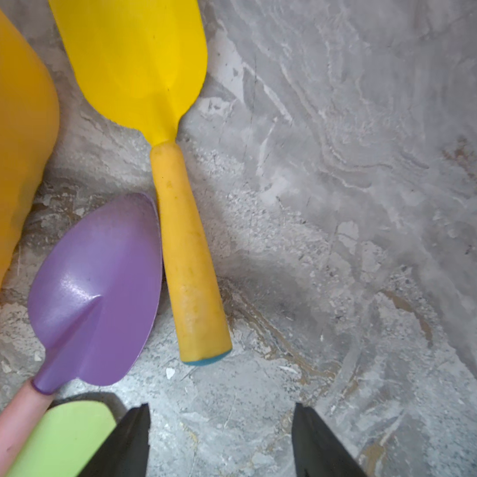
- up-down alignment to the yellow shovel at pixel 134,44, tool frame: up by 11.3 cm
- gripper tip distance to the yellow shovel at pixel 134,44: 17.2 cm
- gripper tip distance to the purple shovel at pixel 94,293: 10.1 cm
